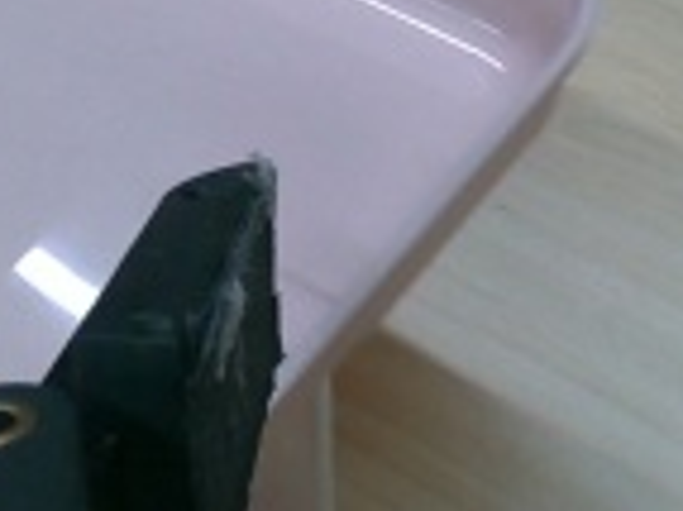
1. I'd like the distance from the camera to pixel (642, 74). (in m)
0.273
2. I'd like the distance from the camera to pixel (207, 265). (in m)
0.080
3. I'd like the distance from the camera to pixel (556, 374). (in m)
0.235
4. I'd like the distance from the camera to pixel (174, 499). (in m)
0.074
